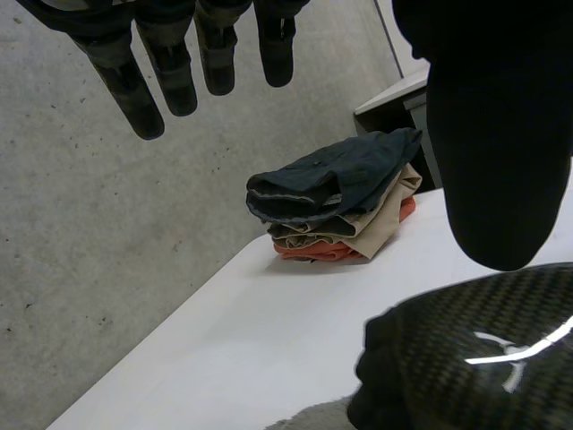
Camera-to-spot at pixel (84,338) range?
Estimated at 58.6 cm.

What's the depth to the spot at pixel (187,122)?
Approximately 85.9 cm.

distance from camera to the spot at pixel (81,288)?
Maybe 59.8 cm.

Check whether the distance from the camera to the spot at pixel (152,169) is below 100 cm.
yes

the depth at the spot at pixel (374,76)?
I'd estimate 203.0 cm.

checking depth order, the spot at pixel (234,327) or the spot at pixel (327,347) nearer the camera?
The spot at pixel (327,347), it seems.

